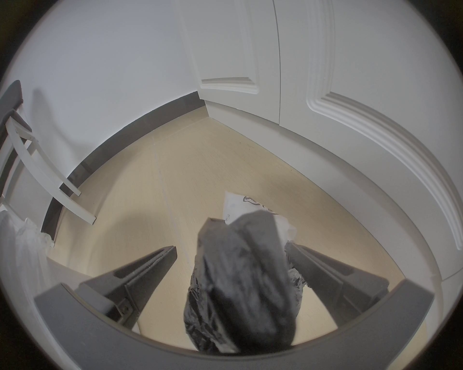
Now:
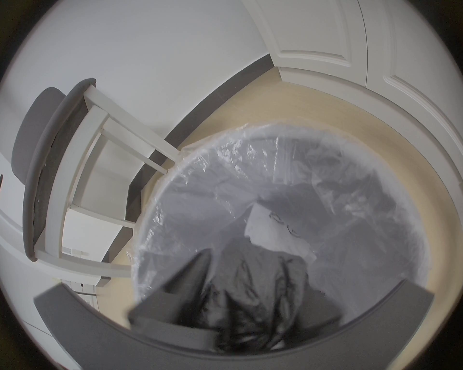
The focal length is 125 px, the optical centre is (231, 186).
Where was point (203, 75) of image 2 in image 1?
[132, 99]
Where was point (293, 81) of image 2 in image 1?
[216, 118]
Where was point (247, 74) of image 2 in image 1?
[181, 104]
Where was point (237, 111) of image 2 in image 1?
[150, 144]
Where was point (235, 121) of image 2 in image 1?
[140, 156]
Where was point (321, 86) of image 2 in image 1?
[236, 125]
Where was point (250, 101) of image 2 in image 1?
[166, 135]
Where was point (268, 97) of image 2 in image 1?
[182, 134]
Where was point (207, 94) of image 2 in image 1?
[133, 119]
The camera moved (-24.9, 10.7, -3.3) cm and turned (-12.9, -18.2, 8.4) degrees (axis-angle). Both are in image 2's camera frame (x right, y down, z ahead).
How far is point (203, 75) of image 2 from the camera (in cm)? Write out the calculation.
Same point in image 1: (132, 99)
Lens distortion: too large to triangulate
Depth ≈ 48.9 cm
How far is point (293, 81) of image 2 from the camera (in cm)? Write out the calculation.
Same point in image 1: (216, 118)
Lens distortion: too large to triangulate
Depth ≈ 42.1 cm
